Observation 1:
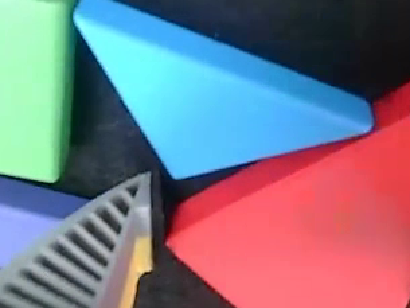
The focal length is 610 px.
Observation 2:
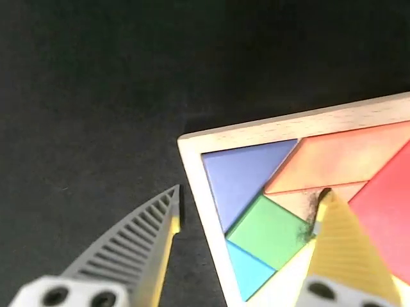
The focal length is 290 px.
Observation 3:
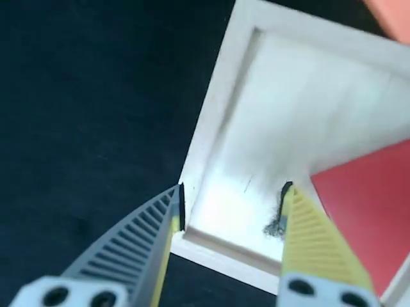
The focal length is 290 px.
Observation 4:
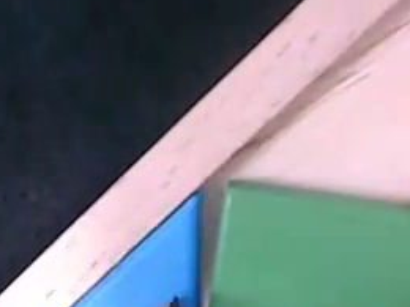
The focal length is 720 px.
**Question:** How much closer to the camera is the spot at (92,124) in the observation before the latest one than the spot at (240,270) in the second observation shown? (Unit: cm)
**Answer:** 3.0

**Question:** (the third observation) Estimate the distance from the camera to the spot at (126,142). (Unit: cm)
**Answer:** 13.8

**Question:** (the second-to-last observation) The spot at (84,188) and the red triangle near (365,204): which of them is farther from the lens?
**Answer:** spot at (84,188)

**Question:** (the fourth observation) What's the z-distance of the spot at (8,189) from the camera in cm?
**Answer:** 12.4

